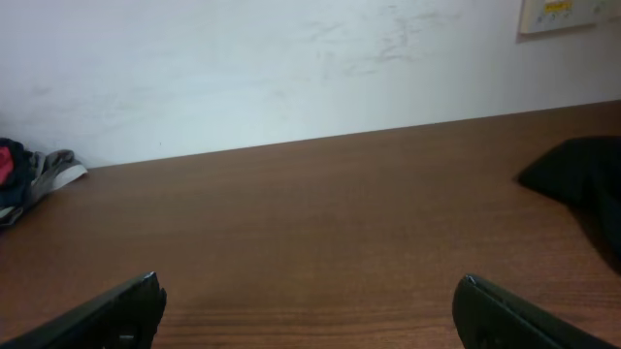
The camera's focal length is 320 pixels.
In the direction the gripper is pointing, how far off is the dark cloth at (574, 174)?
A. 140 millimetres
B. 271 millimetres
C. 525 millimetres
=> B. 271 millimetres
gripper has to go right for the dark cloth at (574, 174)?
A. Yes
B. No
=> A. Yes
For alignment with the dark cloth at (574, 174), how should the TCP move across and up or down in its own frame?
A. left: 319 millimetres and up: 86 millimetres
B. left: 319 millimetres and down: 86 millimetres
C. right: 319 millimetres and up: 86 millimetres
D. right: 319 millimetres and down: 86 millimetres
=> D. right: 319 millimetres and down: 86 millimetres
